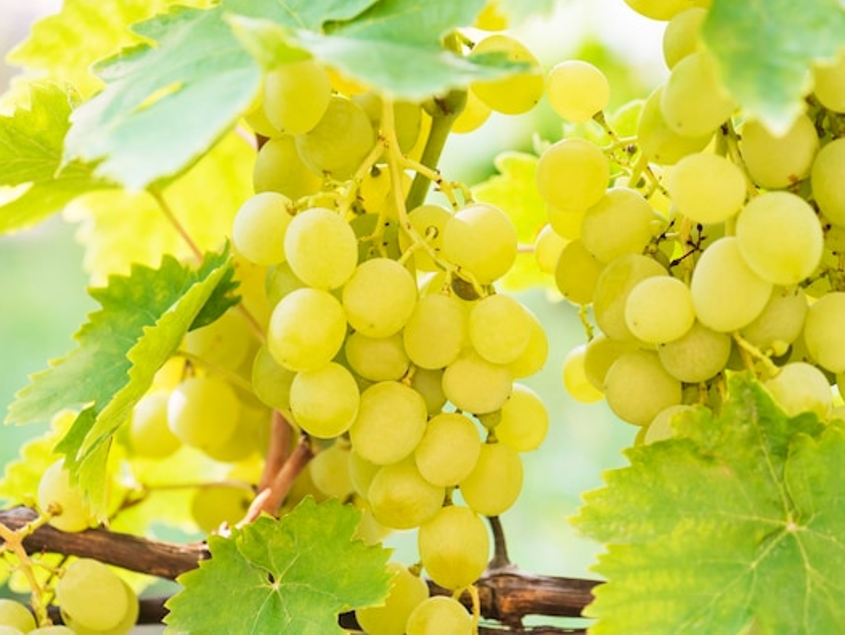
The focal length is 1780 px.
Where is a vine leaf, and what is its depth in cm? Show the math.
Position in the image: (122, 356)
Endpoints: (58, 449), (225, 249)
Span in the image = √((225 − 58)² + (449 − 249)²) = 261 px
Physical span ≈ 6.9 cm
Distance from the camera = focal length × physical span / span in the image = 1780 × 6.9 / 261 = 47.1 cm
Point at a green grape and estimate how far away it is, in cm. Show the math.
Position in the image: (778, 238)
Endpoints: (746, 204), (812, 272)
Span in the image = √((812 − 746)² + (272 − 204)²) = 95 px
Physical span ≈ 2.0 cm
Distance from the camera = focal length × physical span / span in the image = 1780 × 2.0 / 95 = 37.5 cm
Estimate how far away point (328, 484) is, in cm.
50.2
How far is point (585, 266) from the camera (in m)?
0.45
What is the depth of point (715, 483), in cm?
39.5
